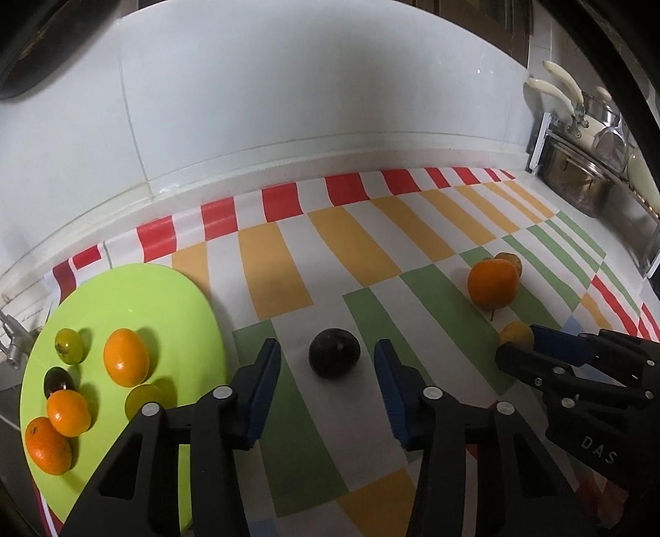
Estimate the true distance between the spot at (x=409, y=398) and the spot at (x=281, y=247). Round it.
Answer: Around 17 cm, point to point.
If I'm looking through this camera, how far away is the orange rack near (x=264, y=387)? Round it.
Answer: There isn't an orange rack in this view.
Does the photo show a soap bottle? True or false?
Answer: false
Find a dark round fruit and give the pixel.
Answer: (x=334, y=353)
What distance is the lime green plate near (x=136, y=289) from the camera at? Round it.
Answer: The depth is 16 cm.
